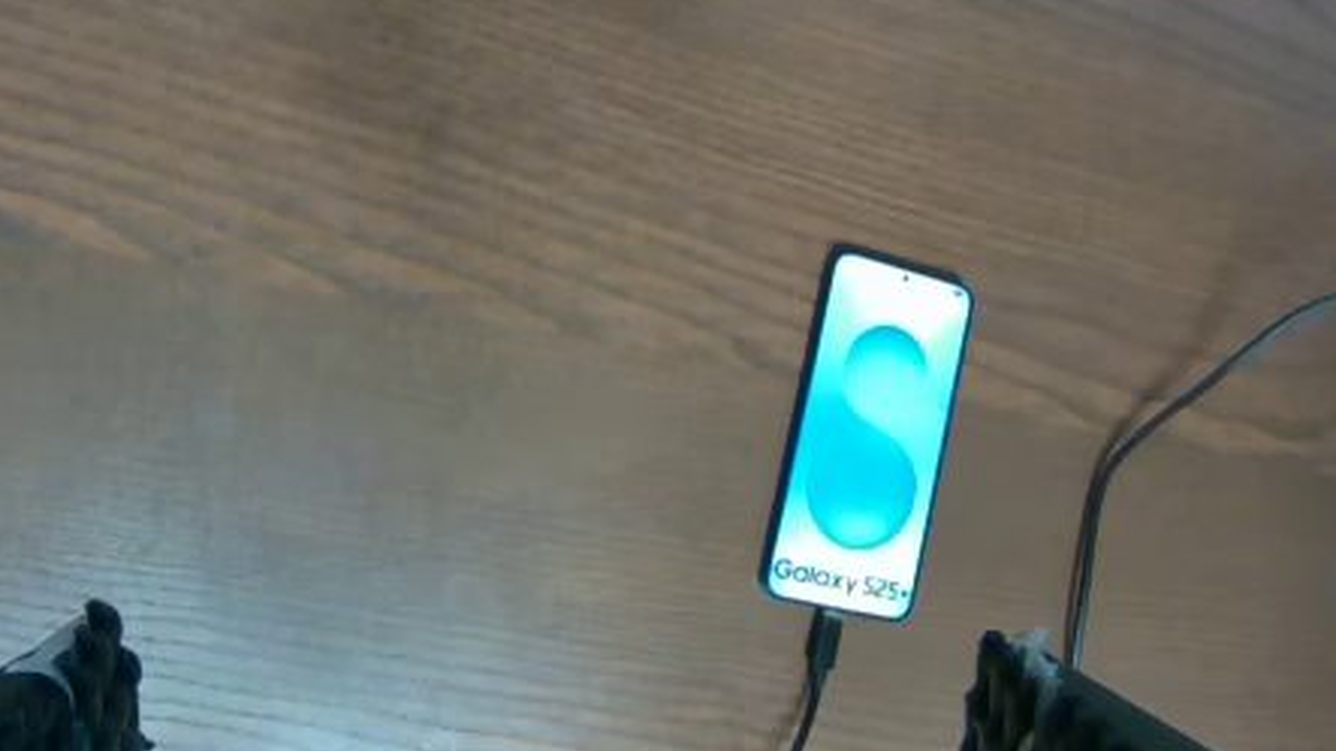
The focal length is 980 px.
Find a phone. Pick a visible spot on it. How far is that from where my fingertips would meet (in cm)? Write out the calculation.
Where the fingertips would meet: pixel (550, 701), depth ≈ 9.5 cm
Phone: pixel (848, 523), depth ≈ 43.8 cm
Ahead = object depth − fingertip depth = 43.8 − 9.5 = 34.3 cm
Right of the fingertips ≈ 13.0 cm
Down from the fingertips ≈ 4.2 cm
Straight-line distance = √(ahead² + right² + down²) = √(34.3² + 13.0² + 4.2²) = 36.9 cm
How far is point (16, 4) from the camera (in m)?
0.357
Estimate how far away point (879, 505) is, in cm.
44.2
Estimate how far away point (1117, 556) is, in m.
0.485
